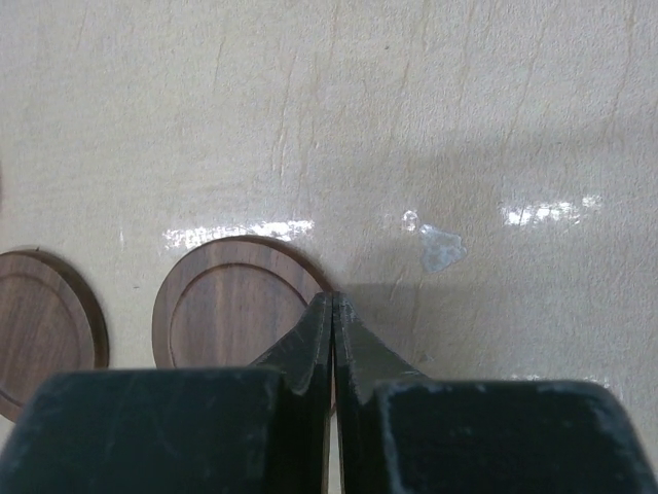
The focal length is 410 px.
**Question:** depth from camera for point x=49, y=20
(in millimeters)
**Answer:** 184 millimeters

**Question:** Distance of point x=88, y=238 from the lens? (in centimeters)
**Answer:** 18.9 centimeters

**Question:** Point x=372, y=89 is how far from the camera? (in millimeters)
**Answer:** 149 millimeters

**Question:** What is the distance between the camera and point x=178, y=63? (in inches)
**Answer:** 6.6 inches

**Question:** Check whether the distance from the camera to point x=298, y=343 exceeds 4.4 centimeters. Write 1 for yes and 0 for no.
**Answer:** 1

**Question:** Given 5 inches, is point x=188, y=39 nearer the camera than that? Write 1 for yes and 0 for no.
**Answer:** 0

